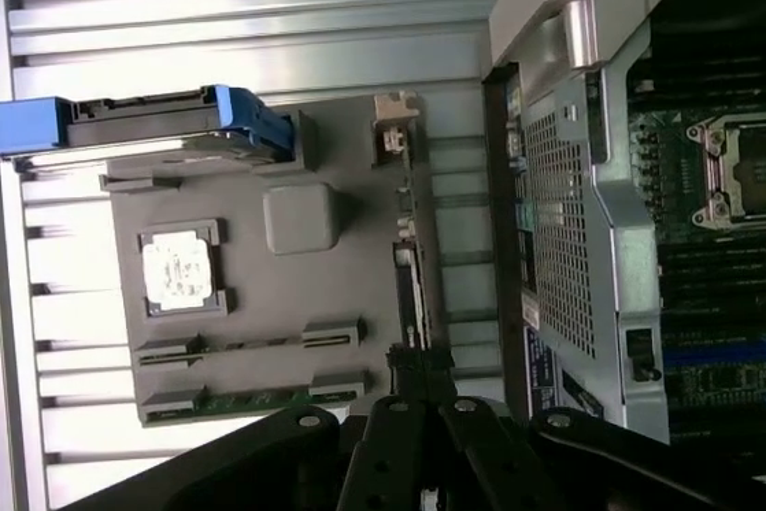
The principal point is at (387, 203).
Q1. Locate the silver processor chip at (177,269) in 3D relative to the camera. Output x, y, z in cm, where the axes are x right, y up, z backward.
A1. (-13.6, -4.2, -34.8)

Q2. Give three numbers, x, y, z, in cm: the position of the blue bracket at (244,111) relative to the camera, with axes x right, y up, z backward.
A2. (-5.6, 3.6, -21.3)

